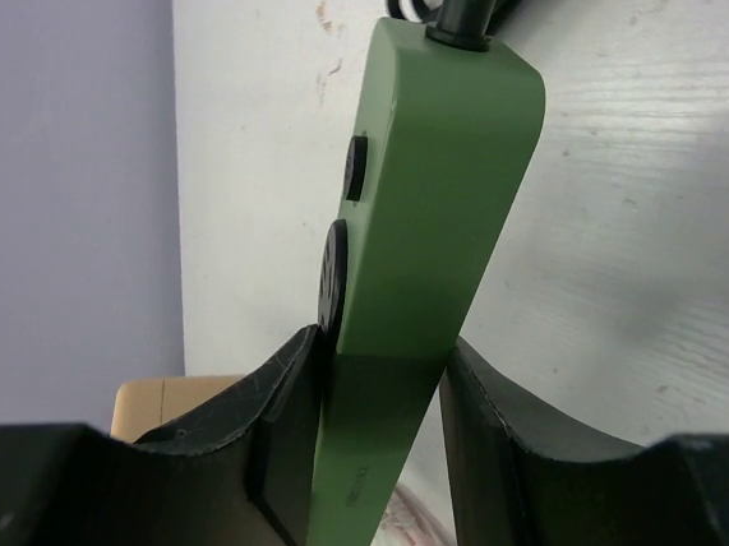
Give me the depth of the spot at x=169, y=72. I need it in mm. Answer in a sentence.

Seen from the camera, the spot at x=169, y=72 lies at a depth of 586 millimeters.

Tell which is farther away: the spot at x=447, y=195 or the spot at x=336, y=231. Answer in a sentence.

Of the spot at x=447, y=195 and the spot at x=336, y=231, the more remote from the camera is the spot at x=336, y=231.

Depth-wise, the spot at x=60, y=4 or the spot at x=617, y=417: which comes first? Answer in a sentence.

Checking the spot at x=60, y=4 against the spot at x=617, y=417, the one with less depth is the spot at x=617, y=417.

Check whether the distance from the camera to the spot at x=710, y=433 is below 90 millimeters.

no

How far from the camera would you say the spot at x=178, y=197 is? I need it in mm. Answer in a sentence.

Looking through the camera, the spot at x=178, y=197 is about 628 millimeters away.

What distance is there between the spot at x=178, y=197 and the spot at x=60, y=4? I need it in mm. Answer in a sentence.

The spot at x=60, y=4 lies at a distance from the spot at x=178, y=197 of about 221 millimeters.

What is the Euclidean distance between the spot at x=617, y=417 and the spot at x=447, y=195? I need it in mm. Answer in a sentence.

The distance from the spot at x=617, y=417 to the spot at x=447, y=195 is 148 millimeters.

